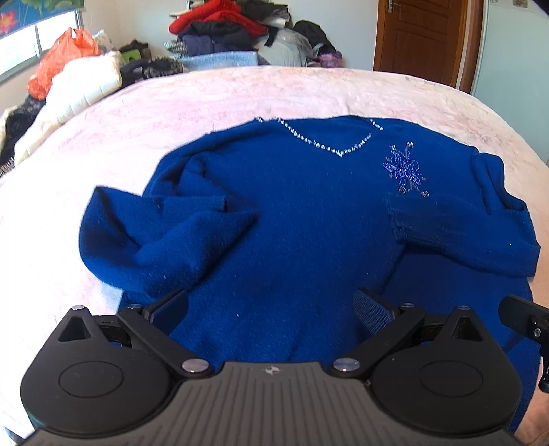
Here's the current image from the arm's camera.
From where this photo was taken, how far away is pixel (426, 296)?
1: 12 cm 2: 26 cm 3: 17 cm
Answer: 3: 17 cm
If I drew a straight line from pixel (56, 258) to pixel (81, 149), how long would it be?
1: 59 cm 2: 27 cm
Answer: 2: 27 cm
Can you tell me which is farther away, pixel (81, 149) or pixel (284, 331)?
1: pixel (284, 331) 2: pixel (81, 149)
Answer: 2: pixel (81, 149)
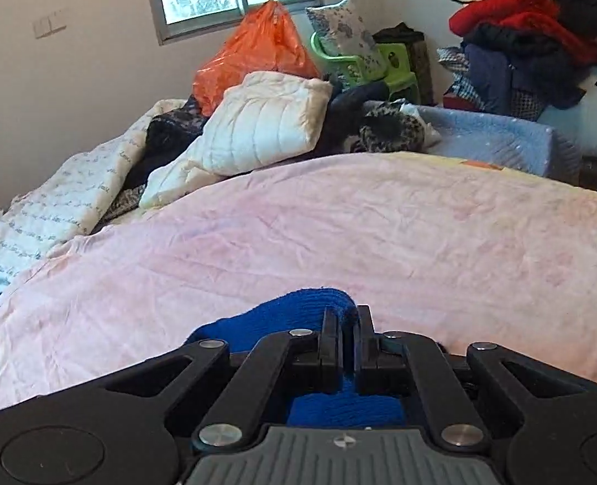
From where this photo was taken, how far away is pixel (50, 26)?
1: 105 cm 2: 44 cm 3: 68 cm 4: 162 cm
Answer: 4: 162 cm
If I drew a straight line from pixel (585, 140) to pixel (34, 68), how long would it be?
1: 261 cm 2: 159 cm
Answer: 1: 261 cm
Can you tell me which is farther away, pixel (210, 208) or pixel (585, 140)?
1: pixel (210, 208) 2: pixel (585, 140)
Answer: 2: pixel (585, 140)
